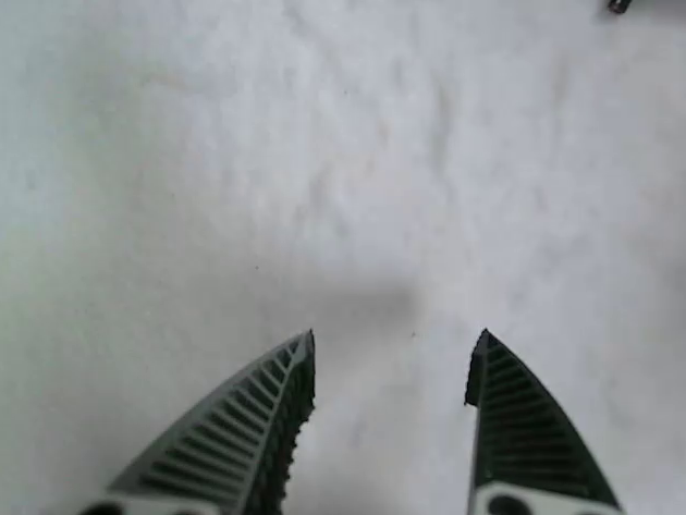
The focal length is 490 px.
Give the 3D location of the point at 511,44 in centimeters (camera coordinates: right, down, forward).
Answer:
(4.8, -6.0, 14.0)

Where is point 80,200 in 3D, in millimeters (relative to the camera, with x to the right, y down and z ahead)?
(-91, -19, 170)

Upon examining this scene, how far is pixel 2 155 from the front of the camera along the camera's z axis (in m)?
0.175

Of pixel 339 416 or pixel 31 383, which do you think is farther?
pixel 31 383

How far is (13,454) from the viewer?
7.12 inches

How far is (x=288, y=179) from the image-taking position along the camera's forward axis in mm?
155

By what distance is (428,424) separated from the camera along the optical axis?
15.0 cm

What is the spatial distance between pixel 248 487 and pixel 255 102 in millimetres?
116

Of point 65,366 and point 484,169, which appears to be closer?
point 484,169

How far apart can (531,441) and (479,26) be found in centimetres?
11.3

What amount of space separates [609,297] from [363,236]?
0.072m

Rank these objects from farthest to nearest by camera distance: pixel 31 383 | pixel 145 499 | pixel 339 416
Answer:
pixel 31 383 → pixel 339 416 → pixel 145 499

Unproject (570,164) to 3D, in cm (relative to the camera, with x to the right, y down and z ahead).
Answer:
(6.4, -2.6, 13.9)

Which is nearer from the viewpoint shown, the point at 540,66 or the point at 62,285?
the point at 540,66

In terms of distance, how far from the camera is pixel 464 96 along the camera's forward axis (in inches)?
5.64

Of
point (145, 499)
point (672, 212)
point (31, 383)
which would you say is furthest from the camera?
point (31, 383)

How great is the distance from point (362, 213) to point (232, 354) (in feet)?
0.206

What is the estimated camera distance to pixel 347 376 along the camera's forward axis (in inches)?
6.09

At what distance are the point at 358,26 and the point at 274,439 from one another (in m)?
0.119

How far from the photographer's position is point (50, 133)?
0.171 meters

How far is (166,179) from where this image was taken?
16.3cm

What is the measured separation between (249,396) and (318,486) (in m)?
0.075

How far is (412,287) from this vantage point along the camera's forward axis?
0.149m
